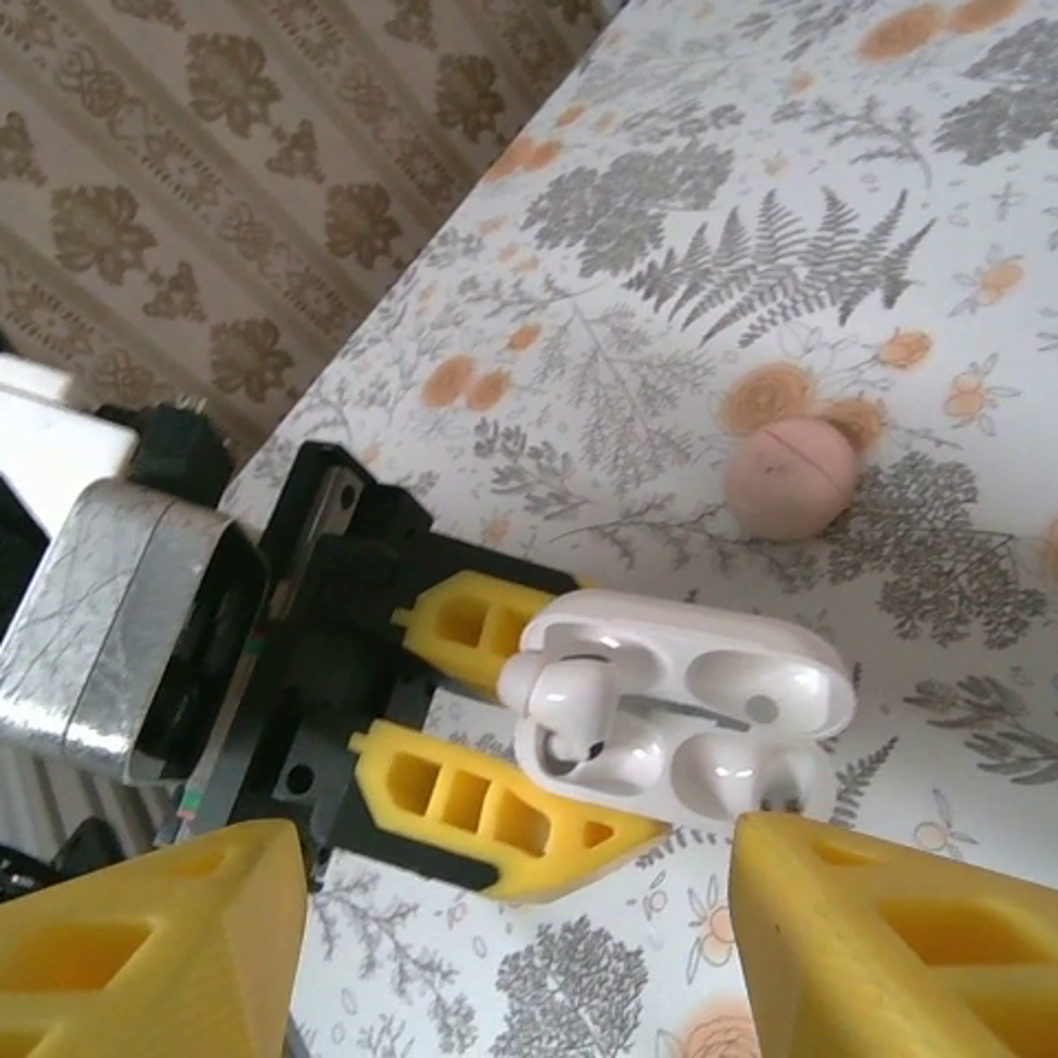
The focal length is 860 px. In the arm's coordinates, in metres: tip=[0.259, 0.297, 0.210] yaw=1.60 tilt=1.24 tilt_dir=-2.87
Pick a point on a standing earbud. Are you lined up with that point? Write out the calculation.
Standing earbud: pixel (578, 710)
Spot straight below the gripper: below the image
Gap right in the image ≈ -0.013 m
Gap up in the image ≈ 0.040 m
Image right, in the arm's axes = (cos(yaw), sin(yaw)) = (cos(1.60), sin(1.60)) = (-0.029, 1.000)
Image up, in the arm's axes = (-sin(yaw), cos(yaw)) = (-1.000, -0.029)
Move = gap right × image right + gap up × image up = -0.013 × (-0.029, 1.000) + 0.040 × (-1.000, -0.029) = (-0.040, -0.014) m
Goal = tip + move = (0.259, 0.297) + (-0.040, -0.014) = (0.219, 0.283) m
Distance to move = √((-0.040)² + (-0.014)²) = 0.042 m
Lined up (within 0.02 m)? 0.042 ≥ 0.02, so no
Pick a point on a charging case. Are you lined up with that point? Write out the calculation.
Charging case: pixel (721, 686)
Spot straight below the gripper: below the image
Gap right in the image ≈ 0.007 m
Gap up in the image ≈ 0.046 m
Image right, in the arm's axes = (cos(yaw), sin(yaw)) = (cos(1.60), sin(1.60)) = (-0.029, 1.000)
Image up, in the arm's axes = (-sin(yaw), cos(yaw)) = (-1.000, -0.029)
Move = gap right × image right + gap up × image up = 0.007 × (-0.029, 1.000) + 0.046 × (-1.000, -0.029) = (-0.046, 0.006) m
Goal = tip + move = (0.259, 0.297) + (-0.046, 0.006) = (0.213, 0.303) m
Distance to move = √((-0.046)² + 0.006²) = 0.046 m
Lined up (within 0.02 m)? 0.046 ≥ 0.02, so no
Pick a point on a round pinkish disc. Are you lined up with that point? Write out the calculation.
Round pinkish disc: pixel (792, 472)
Spot straight below the gripper: below the image
Gap right in the image ≈ 0.013 m
Gap up in the image ≈ 0.188 m
Image right, in the arm's axes = (cos(yaw), sin(yaw)) = (cos(1.60), sin(1.60)) = (-0.029, 1.000)
Image up, in the arm's axes = (-sin(yaw), cos(yaw)) = (-1.000, -0.029)
Move = gap right × image right + gap up × image up = 0.013 × (-0.029, 1.000) + 0.188 × (-1.000, -0.029) = (-0.188, 0.008) m
Goal = tip + move = (0.259, 0.297) + (-0.188, 0.008) = (0.071, 0.305) m
Distance to move = √((-0.188)² + 0.008²) = 0.188 m
Lined up (within 0.02 m)? 0.188 ≥ 0.02, so no
